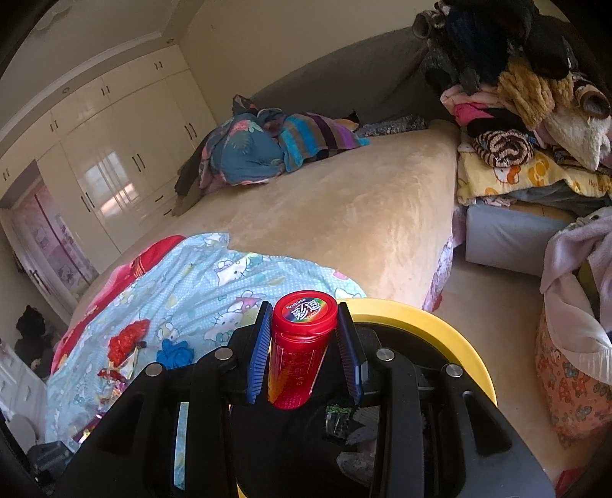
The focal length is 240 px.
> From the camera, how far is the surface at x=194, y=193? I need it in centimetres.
Somewhere near 154.9 centimetres.
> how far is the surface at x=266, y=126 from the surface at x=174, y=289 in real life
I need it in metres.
1.177 metres
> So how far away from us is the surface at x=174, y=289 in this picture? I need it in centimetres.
Approximately 47.9 centimetres.
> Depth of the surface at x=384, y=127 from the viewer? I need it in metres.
I'd say 1.071 metres.
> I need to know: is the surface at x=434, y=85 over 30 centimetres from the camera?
Yep.
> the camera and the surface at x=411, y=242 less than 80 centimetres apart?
Yep.
